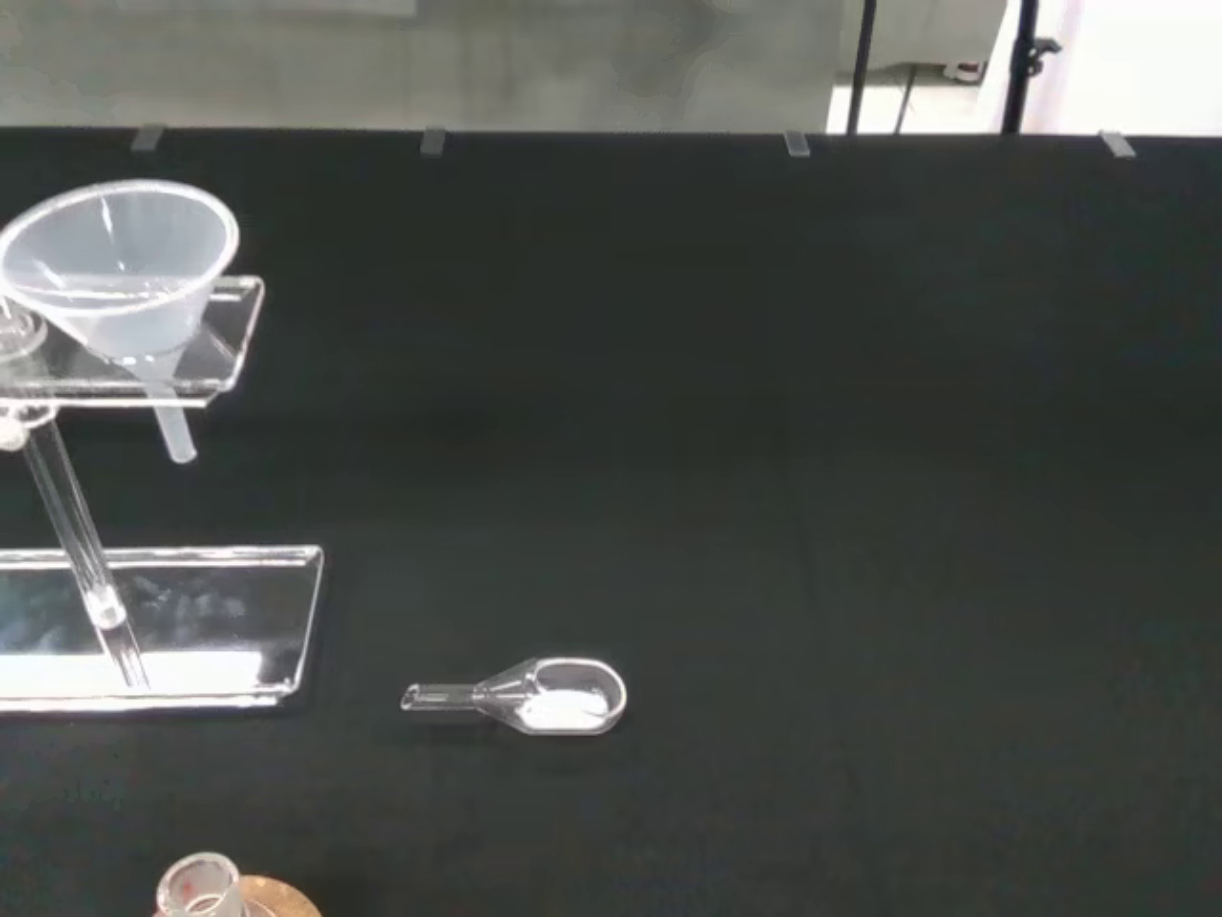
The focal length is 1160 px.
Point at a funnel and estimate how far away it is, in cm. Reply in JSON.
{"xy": [117, 262], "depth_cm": 47.3}
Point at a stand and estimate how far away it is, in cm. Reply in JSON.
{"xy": [184, 629], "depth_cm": 59.1}
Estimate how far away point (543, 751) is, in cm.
54.8
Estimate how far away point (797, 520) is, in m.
0.670
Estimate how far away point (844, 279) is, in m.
0.859
